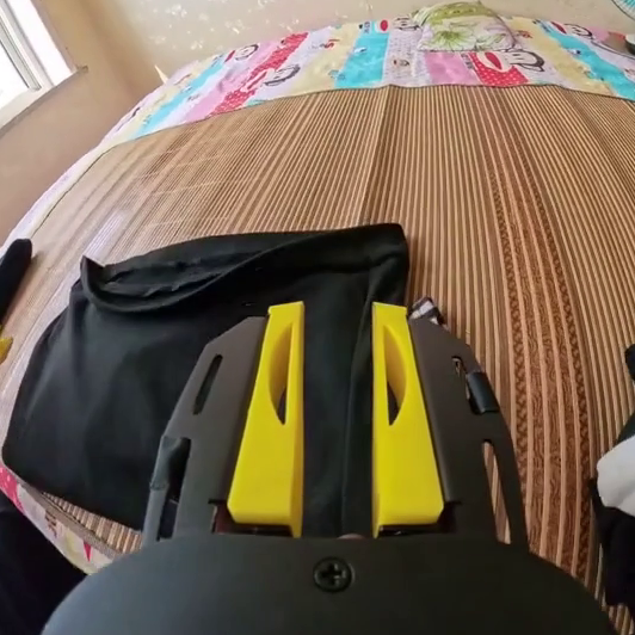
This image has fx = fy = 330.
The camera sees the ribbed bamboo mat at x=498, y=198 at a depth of 0.365 m.
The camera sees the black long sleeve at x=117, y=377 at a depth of 0.325 m.
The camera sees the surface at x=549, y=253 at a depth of 0.303 m.
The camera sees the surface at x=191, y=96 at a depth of 0.994 m.
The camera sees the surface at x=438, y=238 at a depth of 0.352 m.
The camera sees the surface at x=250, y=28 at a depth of 1.195 m.
